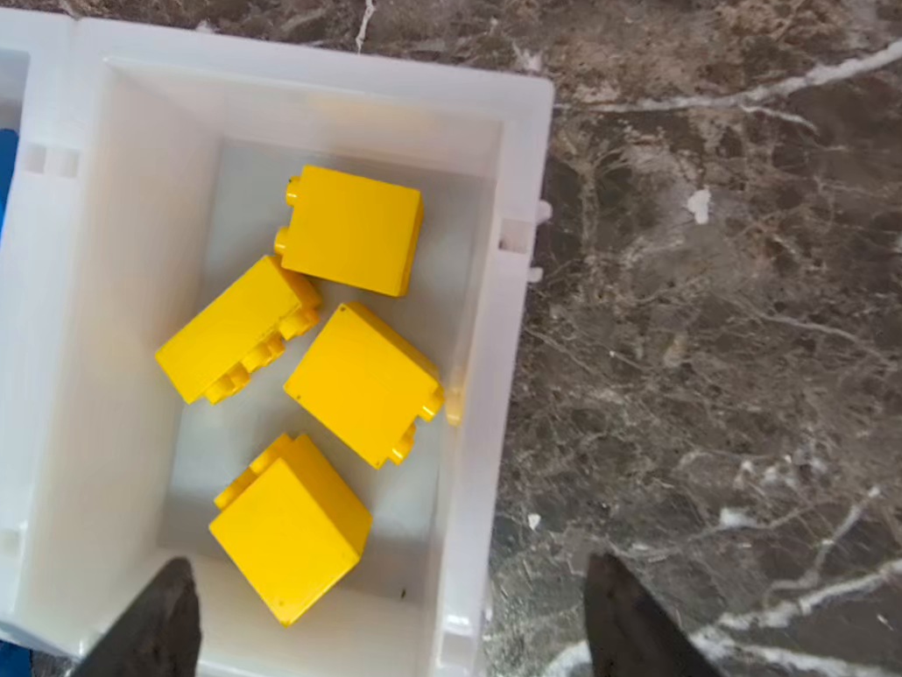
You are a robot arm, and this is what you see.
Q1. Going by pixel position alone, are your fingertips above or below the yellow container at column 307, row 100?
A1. Below

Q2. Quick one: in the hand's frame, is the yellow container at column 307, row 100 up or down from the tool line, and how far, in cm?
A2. Up 5.2 centimeters

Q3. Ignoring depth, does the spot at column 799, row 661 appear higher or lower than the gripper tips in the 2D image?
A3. Lower

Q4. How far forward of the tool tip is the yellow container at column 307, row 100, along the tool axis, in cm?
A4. About 9.0 centimeters

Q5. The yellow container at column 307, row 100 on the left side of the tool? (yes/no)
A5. Yes

